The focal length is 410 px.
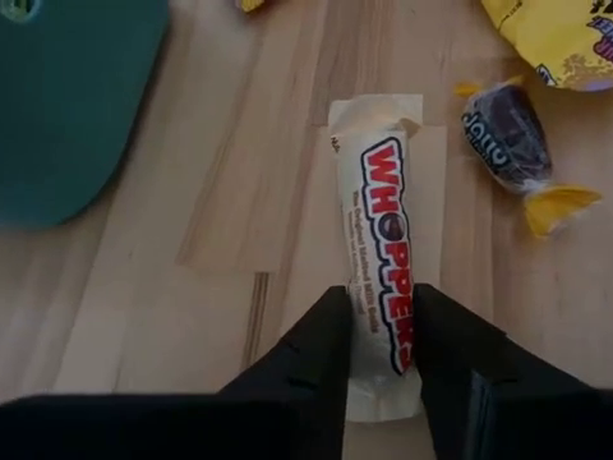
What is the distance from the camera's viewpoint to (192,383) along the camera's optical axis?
0.119 m

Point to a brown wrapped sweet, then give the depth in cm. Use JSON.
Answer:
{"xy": [503, 128], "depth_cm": 10.8}

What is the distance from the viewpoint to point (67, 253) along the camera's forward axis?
147 millimetres

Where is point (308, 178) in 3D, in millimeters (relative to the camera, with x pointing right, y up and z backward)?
(1, 16, -133)

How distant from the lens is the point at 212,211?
0.452 feet

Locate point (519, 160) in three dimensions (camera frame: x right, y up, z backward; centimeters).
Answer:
(5.6, 1.8, -10.4)

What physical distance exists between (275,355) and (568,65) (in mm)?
108

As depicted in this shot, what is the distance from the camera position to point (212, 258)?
0.132 metres

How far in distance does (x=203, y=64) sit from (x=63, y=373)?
11.8cm

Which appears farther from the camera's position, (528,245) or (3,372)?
(3,372)

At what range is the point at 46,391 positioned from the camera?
0.429ft

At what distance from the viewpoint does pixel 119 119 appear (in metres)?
0.144

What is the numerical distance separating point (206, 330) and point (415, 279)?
0.063 m

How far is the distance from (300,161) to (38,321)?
0.101m

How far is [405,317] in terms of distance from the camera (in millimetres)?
93

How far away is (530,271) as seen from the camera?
0.105 meters

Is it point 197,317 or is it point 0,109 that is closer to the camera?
point 0,109

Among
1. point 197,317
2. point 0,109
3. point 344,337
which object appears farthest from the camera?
point 197,317

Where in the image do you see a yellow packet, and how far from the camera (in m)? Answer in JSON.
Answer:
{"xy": [598, 31], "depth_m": 0.108}
